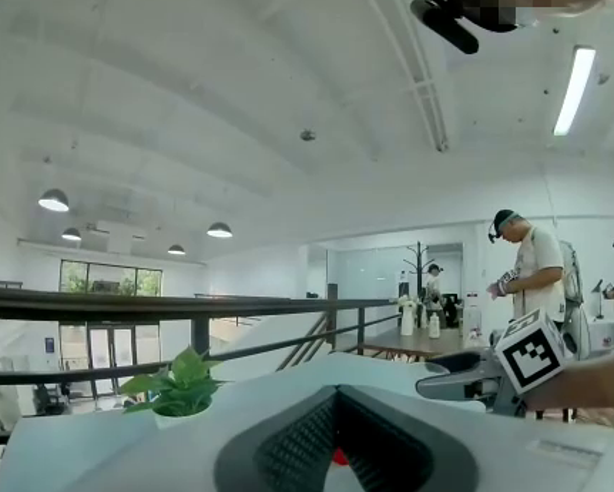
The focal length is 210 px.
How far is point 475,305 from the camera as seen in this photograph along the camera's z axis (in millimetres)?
3081

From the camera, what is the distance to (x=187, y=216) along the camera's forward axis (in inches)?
228.74

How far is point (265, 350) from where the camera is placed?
96.9cm

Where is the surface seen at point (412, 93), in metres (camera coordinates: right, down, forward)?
(1.316, -2.086, 2.421)

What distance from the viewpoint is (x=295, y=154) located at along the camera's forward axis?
13.399 ft

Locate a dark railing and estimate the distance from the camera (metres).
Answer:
(157, 308), 0.615 metres

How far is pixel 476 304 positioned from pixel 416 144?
3.081 metres

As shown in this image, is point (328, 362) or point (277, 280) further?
point (277, 280)

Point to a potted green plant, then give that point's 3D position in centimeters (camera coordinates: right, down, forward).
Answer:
[177,391], at (-21.4, 22.0, 27.0)

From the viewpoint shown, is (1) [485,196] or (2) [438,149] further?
(2) [438,149]

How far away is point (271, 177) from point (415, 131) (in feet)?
10.032

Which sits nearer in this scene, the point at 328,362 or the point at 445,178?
the point at 328,362

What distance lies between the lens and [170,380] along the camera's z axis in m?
0.292

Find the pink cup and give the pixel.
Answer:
[336, 457]

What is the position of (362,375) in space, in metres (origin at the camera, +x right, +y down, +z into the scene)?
(0.207, 0.494, 0.706)

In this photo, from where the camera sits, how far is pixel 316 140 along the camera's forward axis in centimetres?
365.7

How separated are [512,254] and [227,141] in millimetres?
4912

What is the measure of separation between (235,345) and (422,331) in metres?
2.025

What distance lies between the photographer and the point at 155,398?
0.828 feet

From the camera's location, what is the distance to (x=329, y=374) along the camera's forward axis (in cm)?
72.6
